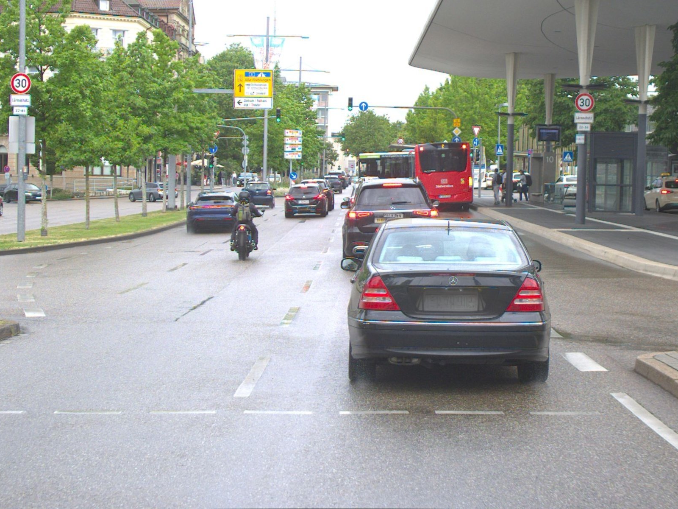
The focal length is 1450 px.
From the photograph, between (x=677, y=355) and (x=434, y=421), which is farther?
(x=677, y=355)

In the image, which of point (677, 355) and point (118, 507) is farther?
point (677, 355)

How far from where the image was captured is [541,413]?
1050 centimetres

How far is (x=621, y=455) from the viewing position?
8.80 metres

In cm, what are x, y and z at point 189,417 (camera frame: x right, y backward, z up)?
(-105, -1017, -113)

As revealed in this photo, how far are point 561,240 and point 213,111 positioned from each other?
129ft

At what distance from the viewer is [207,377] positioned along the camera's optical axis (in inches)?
489

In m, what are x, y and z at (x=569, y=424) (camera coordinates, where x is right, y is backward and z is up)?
(1.60, -10.09, -1.17)

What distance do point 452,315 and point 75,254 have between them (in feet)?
77.8

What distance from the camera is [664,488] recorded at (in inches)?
308

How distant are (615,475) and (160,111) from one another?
55.4m

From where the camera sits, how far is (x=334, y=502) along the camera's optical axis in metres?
7.55

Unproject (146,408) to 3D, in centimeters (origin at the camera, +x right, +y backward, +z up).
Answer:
(-142, -1071, -113)

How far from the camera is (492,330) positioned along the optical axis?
11052 millimetres

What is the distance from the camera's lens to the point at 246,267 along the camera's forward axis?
2906cm

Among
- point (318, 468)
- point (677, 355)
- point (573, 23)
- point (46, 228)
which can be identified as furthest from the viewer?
point (573, 23)

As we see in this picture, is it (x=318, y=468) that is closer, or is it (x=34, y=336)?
(x=318, y=468)

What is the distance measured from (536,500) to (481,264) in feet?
12.7

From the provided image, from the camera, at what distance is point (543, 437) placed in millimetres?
9352

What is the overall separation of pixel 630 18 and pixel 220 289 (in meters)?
32.9

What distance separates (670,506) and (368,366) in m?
4.54

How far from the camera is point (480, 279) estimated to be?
11.1 m

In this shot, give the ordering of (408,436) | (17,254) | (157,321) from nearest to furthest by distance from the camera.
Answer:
(408,436) → (157,321) → (17,254)
